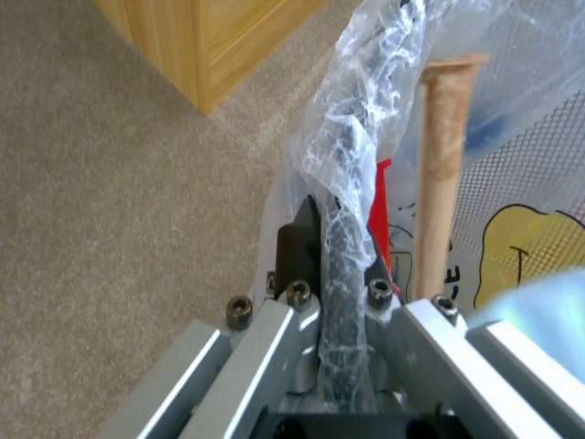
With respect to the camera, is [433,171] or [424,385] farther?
[433,171]

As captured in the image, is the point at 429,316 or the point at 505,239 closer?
the point at 429,316

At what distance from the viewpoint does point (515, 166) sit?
0.627 feet

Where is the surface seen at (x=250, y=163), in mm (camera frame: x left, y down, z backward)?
(79, -84, -570)

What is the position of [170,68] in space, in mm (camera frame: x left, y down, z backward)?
(235, -224, -572)

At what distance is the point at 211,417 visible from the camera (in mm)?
63

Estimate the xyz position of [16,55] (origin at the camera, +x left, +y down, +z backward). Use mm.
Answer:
(511, -232, -545)

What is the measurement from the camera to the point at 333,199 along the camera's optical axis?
10.5cm

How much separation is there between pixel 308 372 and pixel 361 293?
0.026 metres

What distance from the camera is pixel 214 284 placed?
1.552 feet

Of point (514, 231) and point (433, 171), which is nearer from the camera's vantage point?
point (433, 171)

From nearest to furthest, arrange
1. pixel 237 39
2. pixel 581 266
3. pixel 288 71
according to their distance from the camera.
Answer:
pixel 581 266 < pixel 237 39 < pixel 288 71

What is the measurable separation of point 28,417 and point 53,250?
17.1cm

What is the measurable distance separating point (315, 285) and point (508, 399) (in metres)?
0.058

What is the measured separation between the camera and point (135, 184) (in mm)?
505

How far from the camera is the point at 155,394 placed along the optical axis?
6.7cm

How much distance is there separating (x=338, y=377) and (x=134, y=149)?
0.542 m

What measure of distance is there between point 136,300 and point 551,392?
0.477 meters

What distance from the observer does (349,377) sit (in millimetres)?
93

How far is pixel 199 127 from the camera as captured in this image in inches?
22.66

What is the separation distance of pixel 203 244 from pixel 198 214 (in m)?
0.044

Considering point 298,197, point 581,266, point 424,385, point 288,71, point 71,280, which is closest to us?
point 424,385

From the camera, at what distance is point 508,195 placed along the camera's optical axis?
0.204 m
